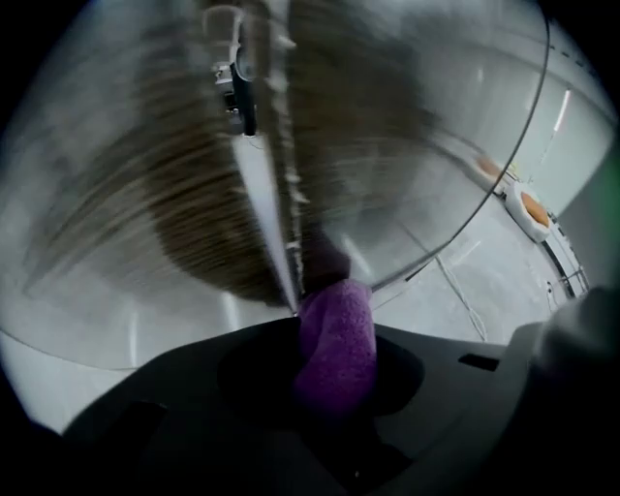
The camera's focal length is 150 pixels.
The camera is separated from pixel (384, 311) by 38.9 centimetres.
Going straight from pixel (398, 322) to pixel (384, 311) covers 5.7 centimetres.
Depth-wise, of pixel (438, 256) and pixel (398, 322), the nearer is pixel (398, 322).
In camera coordinates, pixel (411, 289) has a depth of 42.7 centimetres.
Relative to the camera, pixel (437, 301) sits at a depth of 40.0 centimetres.
Pixel (411, 289) lies at a distance from pixel (437, 301) of about 11.7 centimetres.
